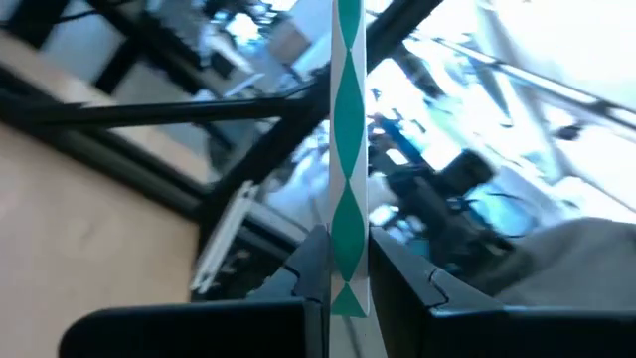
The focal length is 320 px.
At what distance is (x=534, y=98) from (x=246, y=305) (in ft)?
10.939

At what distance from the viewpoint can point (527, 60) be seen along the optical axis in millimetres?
2717

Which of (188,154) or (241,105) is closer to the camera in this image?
(241,105)

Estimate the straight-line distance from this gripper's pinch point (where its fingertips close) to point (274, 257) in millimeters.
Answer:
439

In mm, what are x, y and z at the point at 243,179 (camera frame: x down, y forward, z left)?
(-4, 433, 103)

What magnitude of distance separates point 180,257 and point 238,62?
0.745 m

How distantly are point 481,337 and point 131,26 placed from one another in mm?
775

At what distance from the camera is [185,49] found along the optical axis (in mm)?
664

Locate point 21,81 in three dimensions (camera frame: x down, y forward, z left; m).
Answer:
(-0.117, 0.367, 0.344)

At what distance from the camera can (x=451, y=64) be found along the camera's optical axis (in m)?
2.962

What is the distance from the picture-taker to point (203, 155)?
1.967ft

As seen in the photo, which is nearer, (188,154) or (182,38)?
(188,154)

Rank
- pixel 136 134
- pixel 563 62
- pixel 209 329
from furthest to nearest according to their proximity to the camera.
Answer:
pixel 563 62 → pixel 136 134 → pixel 209 329

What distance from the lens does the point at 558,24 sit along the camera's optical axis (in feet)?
8.375

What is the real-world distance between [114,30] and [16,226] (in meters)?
0.500

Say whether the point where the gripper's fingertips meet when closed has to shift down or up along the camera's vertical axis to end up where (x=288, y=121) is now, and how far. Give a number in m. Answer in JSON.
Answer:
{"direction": "up", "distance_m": 0.094}

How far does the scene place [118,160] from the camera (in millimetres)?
405

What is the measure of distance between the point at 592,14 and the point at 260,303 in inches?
134.95

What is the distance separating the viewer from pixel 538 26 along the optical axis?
2.630 metres

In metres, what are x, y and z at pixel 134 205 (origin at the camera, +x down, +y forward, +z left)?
(0.028, 0.398, 0.231)

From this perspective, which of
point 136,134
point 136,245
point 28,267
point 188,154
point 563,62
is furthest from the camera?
point 563,62

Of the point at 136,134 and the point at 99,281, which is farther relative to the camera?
the point at 136,134

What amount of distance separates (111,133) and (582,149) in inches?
128.26

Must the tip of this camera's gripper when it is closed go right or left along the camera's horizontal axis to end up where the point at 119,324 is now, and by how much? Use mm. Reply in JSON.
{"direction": "left", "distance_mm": 33}

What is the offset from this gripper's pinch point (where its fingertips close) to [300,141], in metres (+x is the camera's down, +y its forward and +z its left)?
(-0.072, 0.309, 0.036)

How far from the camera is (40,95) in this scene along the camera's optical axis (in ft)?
1.217

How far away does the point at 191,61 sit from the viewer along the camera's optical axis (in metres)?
0.678
